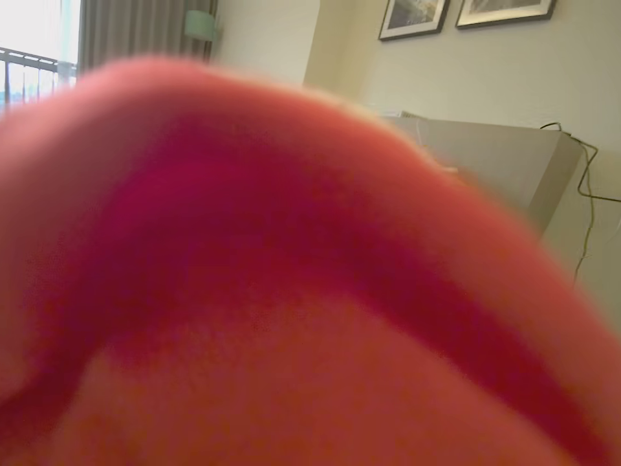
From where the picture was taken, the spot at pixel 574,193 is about 120 centimetres away.
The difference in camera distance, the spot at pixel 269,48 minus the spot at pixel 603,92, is 127 centimetres.
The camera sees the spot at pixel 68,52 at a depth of 267 centimetres.
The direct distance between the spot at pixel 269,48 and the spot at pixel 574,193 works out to 219 centimetres.
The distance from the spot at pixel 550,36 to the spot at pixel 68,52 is 355 centimetres.
